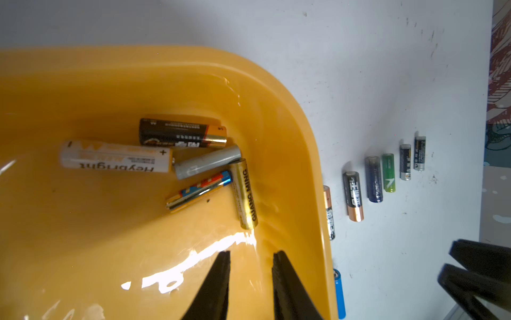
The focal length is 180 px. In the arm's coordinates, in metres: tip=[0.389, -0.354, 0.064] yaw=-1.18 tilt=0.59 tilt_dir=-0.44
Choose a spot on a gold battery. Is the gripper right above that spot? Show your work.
Gold battery: pixel (245, 207)
Where the gripper would land: (227, 223)
Gap right in the picture ≈ 0.011 m
Gap up in the picture ≈ 0.013 m
Picture right, in the arm's axes = (cos(yaw), sin(yaw)) = (cos(-1.18), sin(-1.18)) = (0.381, -0.925)
Picture up, in the arm's axes = (-sin(yaw), cos(yaw)) = (0.925, 0.381)
Move = gap right × picture right + gap up × picture up = 0.011 × (0.381, -0.925) + 0.013 × (0.925, 0.381) = (0.016, -0.005) m
Goal = tip + move = (0.389, -0.354) + (0.016, -0.005) = (0.405, -0.359) m
Distance to move = √(0.016² + (-0.005)²) = 0.017 m
Lined up (within 0.02 m)? 0.017 < 0.02, so yes
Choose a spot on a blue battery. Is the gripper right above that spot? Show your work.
Blue battery: pixel (373, 168)
Where the gripper would land: (227, 223)
Gap right in the picture ≈ 0.158 m
Gap up in the picture ≈ 0.030 m
Picture right, in the arm's axes = (cos(yaw), sin(yaw)) = (cos(-1.18), sin(-1.18)) = (0.381, -0.925)
Picture up, in the arm's axes = (-sin(yaw), cos(yaw)) = (0.925, 0.381)
Move = gap right × picture right + gap up × picture up = 0.158 × (0.381, -0.925) + 0.030 × (0.925, 0.381) = (0.088, -0.135) m
Goal = tip + move = (0.389, -0.354) + (0.088, -0.135) = (0.477, -0.489) m
Distance to move = √(0.088² + (-0.135)²) = 0.161 m
Lined up (within 0.02 m)? 0.161 ≥ 0.02, so no
